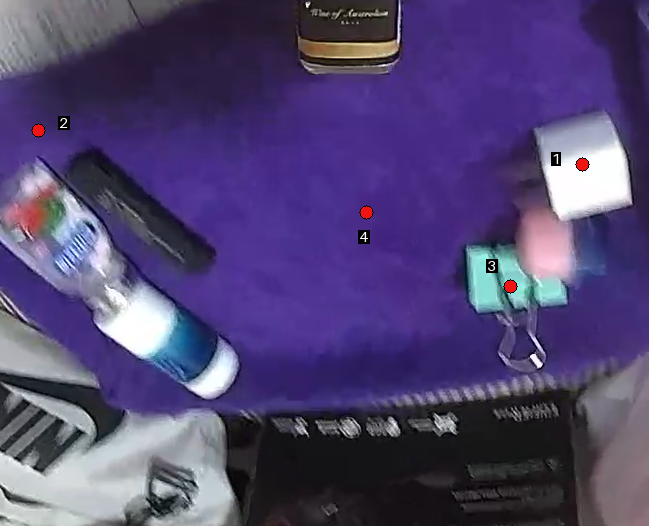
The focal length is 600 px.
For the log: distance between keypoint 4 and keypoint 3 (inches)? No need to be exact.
3 inches
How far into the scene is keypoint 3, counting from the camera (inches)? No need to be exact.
10 inches
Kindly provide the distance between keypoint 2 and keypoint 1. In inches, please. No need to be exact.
8 inches
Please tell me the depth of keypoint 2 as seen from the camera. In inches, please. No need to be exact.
8 inches
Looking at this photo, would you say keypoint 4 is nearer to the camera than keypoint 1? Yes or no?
no
